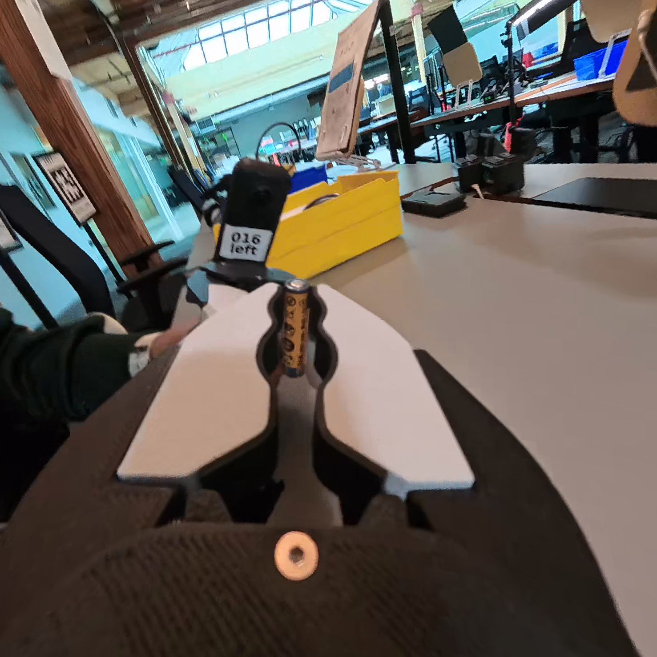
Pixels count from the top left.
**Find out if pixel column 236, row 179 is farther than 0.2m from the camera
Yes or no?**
Yes.

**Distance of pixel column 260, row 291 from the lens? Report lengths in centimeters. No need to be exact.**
12cm.

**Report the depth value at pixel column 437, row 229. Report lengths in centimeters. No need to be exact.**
58cm.

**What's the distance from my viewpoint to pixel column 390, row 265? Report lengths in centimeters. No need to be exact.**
51cm.

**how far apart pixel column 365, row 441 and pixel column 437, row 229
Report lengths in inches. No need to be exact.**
22in.

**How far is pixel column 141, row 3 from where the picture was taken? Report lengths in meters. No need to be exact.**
4.24m.

